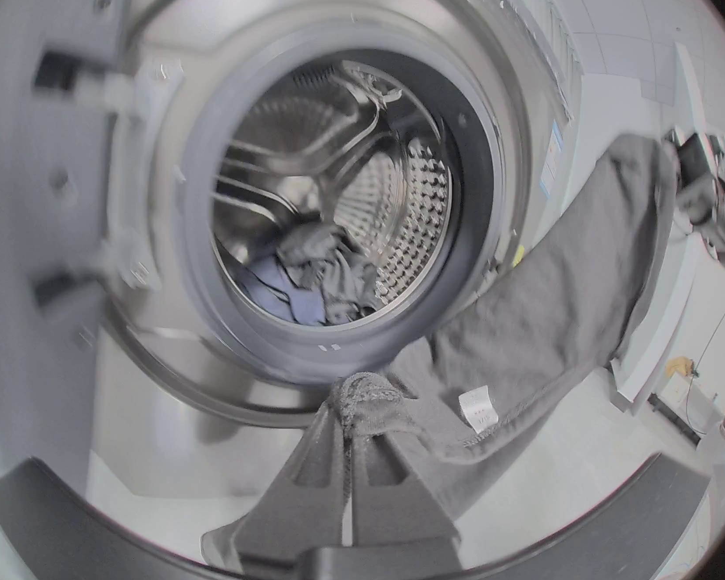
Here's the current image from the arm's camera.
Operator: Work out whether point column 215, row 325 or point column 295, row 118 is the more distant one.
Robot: point column 295, row 118
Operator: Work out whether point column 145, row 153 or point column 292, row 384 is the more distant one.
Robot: point column 292, row 384
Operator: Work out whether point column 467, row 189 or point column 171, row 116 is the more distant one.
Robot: point column 467, row 189
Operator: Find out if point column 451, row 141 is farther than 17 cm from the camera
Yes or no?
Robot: Yes
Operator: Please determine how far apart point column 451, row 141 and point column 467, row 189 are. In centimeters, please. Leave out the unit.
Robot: 6.3
